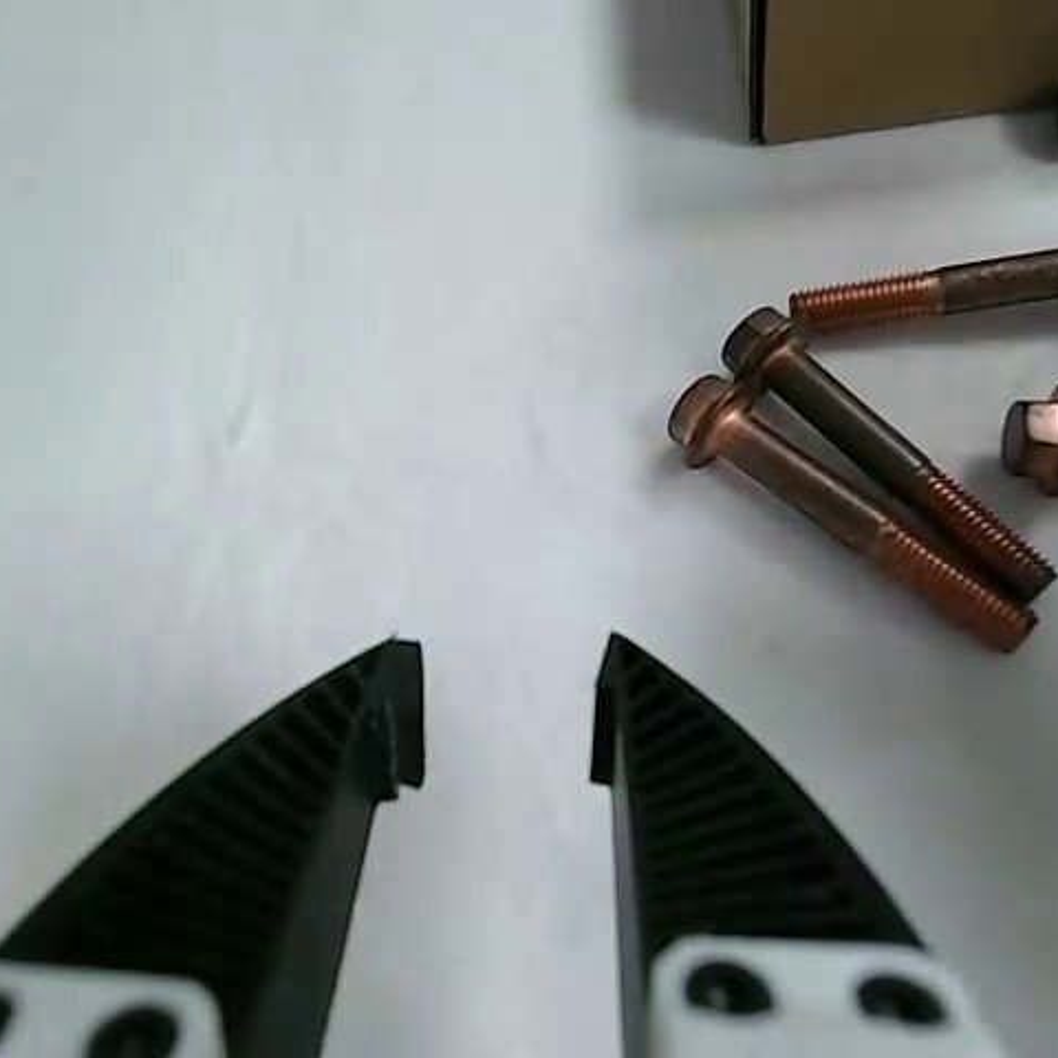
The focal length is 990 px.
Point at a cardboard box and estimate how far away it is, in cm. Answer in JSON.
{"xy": [834, 65], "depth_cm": 21.8}
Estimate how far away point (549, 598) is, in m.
0.201
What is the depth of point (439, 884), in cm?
18.0
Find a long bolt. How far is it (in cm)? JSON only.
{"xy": [713, 424], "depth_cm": 19.3}
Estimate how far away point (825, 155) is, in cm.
23.6
